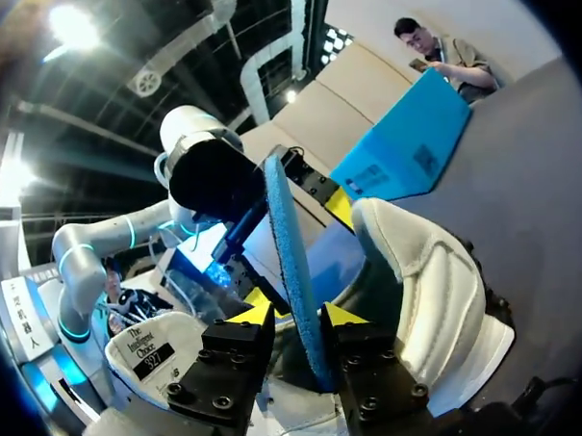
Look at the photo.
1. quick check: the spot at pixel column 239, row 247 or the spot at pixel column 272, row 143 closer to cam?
spot at pixel column 239, row 247
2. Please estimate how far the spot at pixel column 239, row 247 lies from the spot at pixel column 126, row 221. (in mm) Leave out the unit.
506
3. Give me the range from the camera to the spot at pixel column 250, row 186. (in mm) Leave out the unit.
187
